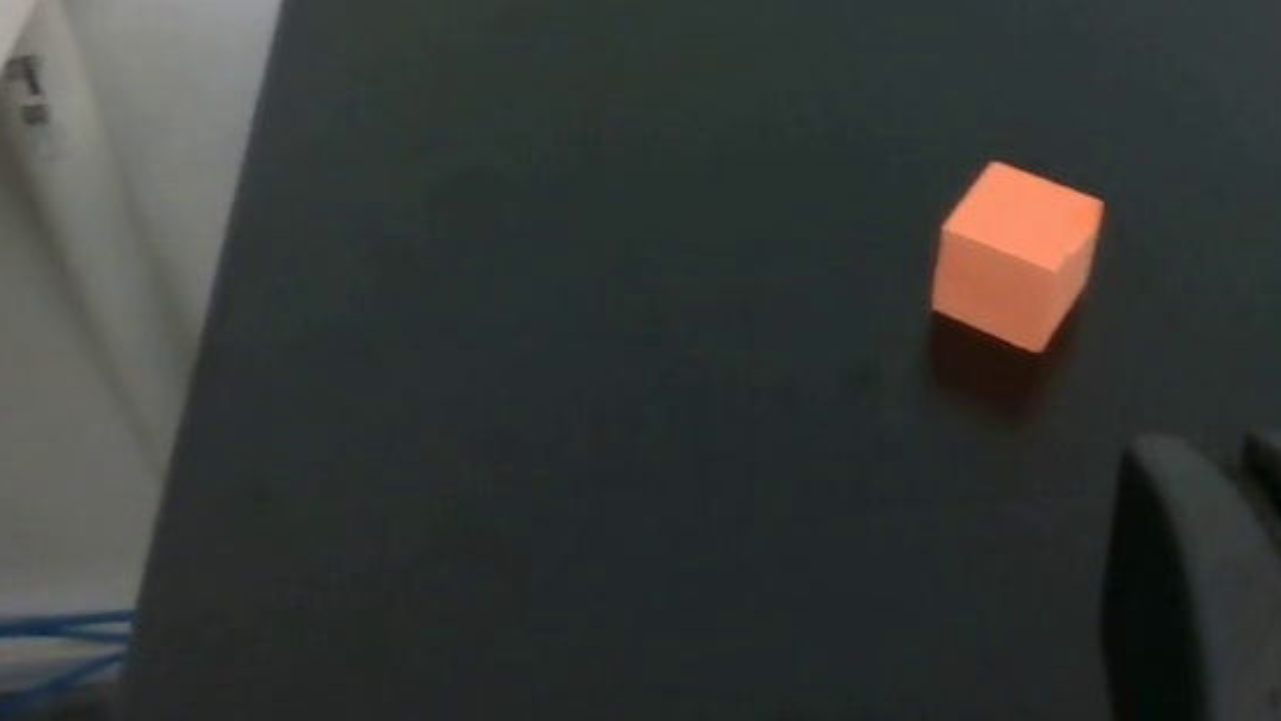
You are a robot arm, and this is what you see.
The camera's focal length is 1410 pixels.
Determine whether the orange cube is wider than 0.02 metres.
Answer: yep
